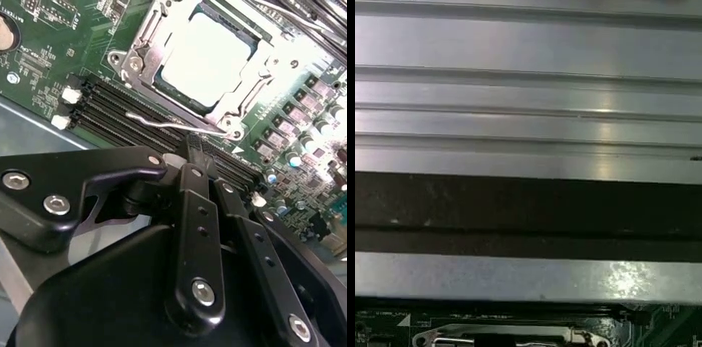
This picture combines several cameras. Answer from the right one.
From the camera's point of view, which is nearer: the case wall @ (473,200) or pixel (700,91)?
The case wall @ (473,200).
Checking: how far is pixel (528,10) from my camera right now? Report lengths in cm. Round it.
25 cm.
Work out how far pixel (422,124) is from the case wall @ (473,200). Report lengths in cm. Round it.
19 cm.
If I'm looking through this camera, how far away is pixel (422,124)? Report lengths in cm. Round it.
23 cm.
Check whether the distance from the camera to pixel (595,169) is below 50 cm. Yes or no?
Yes.
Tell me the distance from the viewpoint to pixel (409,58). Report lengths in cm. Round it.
23 cm.
